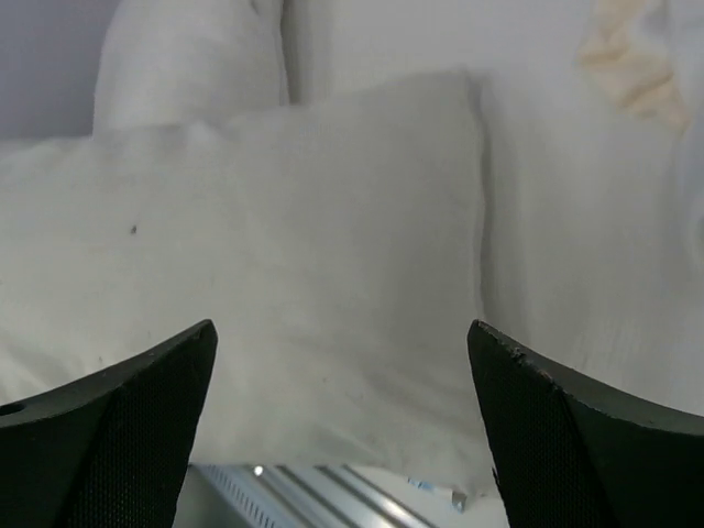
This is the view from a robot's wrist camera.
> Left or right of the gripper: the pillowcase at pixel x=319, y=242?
Left
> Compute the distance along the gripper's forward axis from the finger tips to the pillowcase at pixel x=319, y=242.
Approx. 118 millimetres
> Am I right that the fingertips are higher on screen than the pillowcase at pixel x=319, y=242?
No
